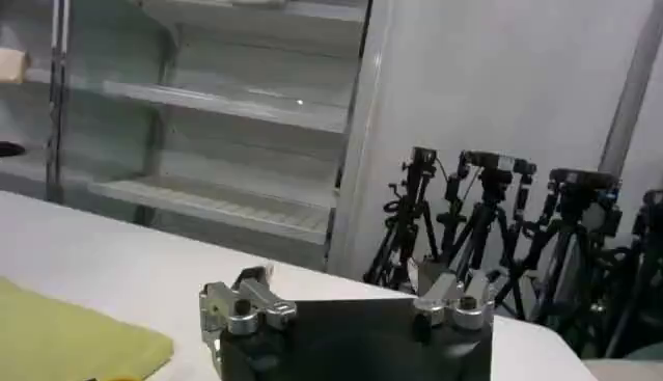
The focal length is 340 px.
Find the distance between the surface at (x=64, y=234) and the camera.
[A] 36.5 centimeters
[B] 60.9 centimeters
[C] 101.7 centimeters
[B] 60.9 centimeters
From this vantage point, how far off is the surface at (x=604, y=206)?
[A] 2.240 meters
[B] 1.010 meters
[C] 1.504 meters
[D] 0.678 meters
[B] 1.010 meters
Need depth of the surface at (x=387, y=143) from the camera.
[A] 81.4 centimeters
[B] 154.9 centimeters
[B] 154.9 centimeters
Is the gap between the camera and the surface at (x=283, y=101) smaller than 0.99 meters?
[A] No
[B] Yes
[A] No
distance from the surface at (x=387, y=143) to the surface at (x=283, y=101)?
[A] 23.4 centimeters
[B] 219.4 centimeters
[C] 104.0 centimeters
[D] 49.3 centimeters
[D] 49.3 centimeters
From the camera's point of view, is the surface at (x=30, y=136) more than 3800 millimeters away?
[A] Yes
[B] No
[B] No
